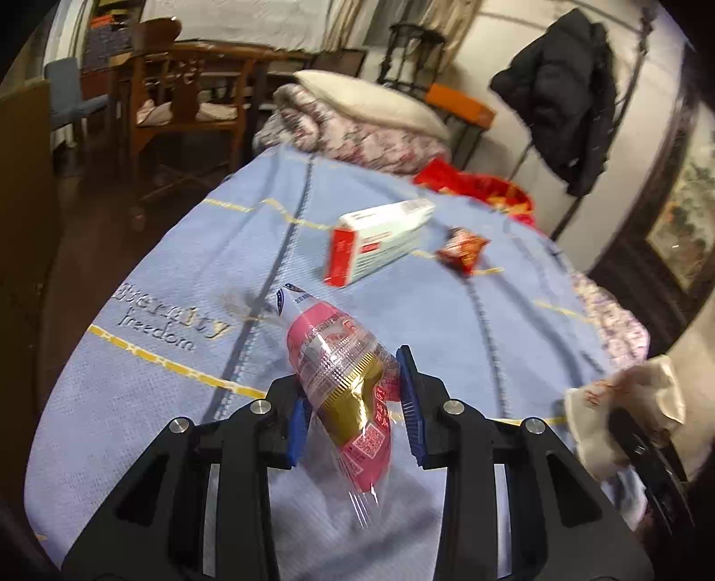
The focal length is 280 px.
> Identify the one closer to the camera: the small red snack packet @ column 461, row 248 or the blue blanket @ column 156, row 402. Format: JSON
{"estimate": "blue blanket"}
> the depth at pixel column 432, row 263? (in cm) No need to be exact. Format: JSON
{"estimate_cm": 25}
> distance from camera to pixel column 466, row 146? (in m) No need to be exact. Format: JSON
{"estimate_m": 1.43}
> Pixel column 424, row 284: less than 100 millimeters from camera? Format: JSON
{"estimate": false}
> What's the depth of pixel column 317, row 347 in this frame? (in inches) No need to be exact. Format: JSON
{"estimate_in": 4}
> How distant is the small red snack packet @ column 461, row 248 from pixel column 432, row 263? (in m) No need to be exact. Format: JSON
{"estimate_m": 0.03}
